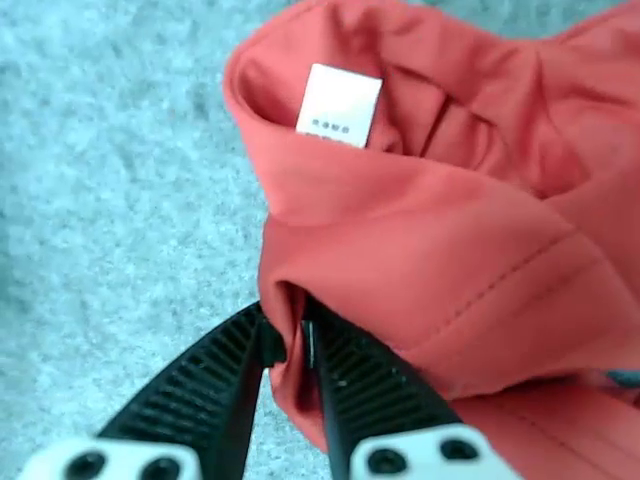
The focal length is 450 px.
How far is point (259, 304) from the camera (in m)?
0.122
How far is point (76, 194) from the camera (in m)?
0.135
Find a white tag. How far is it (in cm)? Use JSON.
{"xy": [340, 104], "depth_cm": 10.5}
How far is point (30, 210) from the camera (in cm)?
13.7
